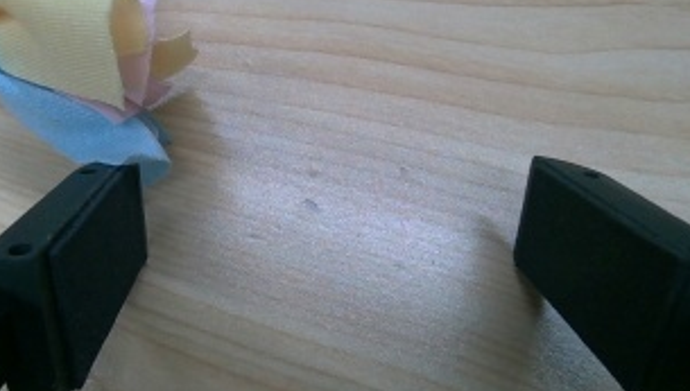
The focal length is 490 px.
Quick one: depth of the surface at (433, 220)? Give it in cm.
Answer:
11.0 centimetres
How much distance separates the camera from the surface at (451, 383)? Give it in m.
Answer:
0.096 metres
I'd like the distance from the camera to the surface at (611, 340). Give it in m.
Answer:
0.076 metres
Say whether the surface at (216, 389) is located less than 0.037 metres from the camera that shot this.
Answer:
no
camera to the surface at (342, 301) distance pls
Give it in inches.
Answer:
3.9 inches
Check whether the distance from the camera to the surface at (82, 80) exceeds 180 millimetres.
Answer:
no
